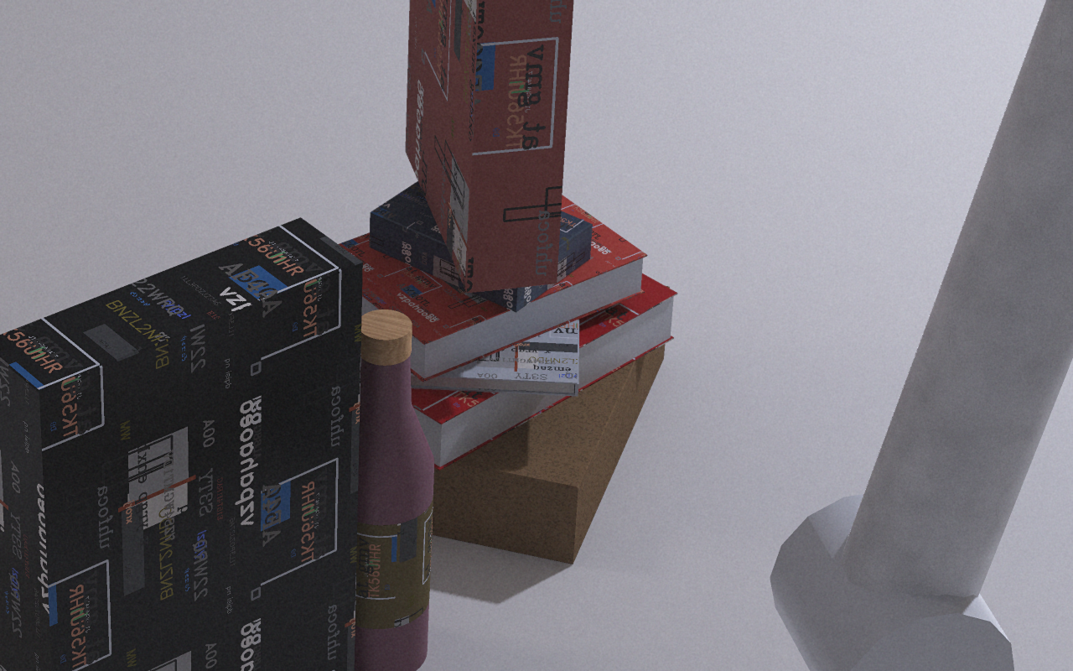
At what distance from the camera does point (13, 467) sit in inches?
67.43

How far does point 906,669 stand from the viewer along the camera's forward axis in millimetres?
1758

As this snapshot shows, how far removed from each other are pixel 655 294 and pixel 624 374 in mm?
56

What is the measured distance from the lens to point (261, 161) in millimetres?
2423

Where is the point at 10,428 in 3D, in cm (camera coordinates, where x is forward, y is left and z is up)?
(170.0, 26.7, -4.7)

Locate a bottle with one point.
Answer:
(391, 504)

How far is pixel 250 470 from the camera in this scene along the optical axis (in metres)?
1.791

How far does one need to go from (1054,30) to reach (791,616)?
37.7cm

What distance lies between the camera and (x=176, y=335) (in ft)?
5.600

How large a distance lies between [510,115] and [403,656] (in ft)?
1.049

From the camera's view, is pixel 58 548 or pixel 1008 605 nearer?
pixel 58 548

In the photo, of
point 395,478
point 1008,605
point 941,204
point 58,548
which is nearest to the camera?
point 58,548

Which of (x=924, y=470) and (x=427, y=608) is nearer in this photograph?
(x=924, y=470)

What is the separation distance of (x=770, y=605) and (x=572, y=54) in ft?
2.219

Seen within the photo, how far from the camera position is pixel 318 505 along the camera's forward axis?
1841 mm

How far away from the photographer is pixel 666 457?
7.041ft

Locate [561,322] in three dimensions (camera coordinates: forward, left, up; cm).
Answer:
(207.8, -1.5, 0.8)

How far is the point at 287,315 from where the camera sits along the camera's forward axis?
1753 millimetres
